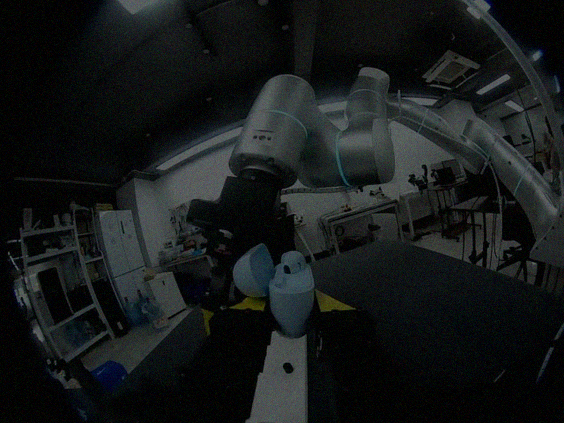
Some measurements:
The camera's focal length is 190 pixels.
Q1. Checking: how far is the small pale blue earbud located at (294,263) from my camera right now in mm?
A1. 109

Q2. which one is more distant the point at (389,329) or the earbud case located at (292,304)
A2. point at (389,329)

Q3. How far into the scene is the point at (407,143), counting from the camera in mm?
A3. 2901

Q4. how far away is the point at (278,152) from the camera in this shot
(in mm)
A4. 204

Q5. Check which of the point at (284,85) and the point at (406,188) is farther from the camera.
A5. point at (406,188)

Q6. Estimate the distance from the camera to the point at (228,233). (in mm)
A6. 190

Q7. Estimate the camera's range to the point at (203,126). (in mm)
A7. 2686

